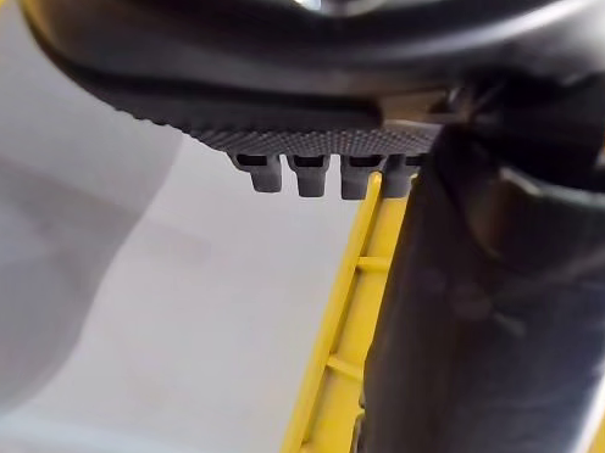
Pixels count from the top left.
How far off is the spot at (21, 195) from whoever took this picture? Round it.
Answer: about 21 cm
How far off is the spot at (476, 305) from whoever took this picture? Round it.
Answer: about 5 cm
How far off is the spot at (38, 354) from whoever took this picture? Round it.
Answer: about 21 cm
